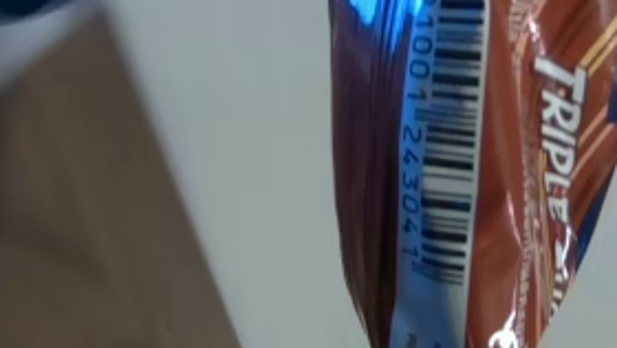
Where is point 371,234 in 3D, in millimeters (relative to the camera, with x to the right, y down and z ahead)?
(7, 6, 74)

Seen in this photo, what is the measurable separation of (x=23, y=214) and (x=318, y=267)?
182 mm

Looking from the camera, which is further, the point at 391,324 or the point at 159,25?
the point at 159,25

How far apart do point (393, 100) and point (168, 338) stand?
0.34 metres

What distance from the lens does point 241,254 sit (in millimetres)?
405

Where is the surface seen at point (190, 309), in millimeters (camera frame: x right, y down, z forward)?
(-61, 73, 408)

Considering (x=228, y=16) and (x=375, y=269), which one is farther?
(x=228, y=16)

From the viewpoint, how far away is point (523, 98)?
6.7cm

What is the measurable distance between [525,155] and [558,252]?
0.039ft

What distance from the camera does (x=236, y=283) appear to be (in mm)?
437

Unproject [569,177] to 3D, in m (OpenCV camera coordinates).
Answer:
(0.027, 0.000, 0.071)

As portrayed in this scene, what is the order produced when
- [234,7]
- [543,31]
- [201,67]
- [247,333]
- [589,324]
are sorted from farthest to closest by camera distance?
[247,333], [589,324], [201,67], [234,7], [543,31]

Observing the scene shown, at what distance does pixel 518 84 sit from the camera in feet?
0.22

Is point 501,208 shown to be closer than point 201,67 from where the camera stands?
Yes

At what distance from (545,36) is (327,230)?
0.30 meters

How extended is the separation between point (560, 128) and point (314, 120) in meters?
0.23

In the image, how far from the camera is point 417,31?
0.220 feet

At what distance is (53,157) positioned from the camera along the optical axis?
26.4 centimetres

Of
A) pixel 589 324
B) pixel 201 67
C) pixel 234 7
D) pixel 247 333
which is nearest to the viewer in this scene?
pixel 234 7

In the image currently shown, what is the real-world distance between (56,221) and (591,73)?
0.764 feet

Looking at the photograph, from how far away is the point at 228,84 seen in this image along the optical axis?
0.29m

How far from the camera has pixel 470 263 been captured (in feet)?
0.22

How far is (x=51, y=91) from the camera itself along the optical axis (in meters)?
0.26
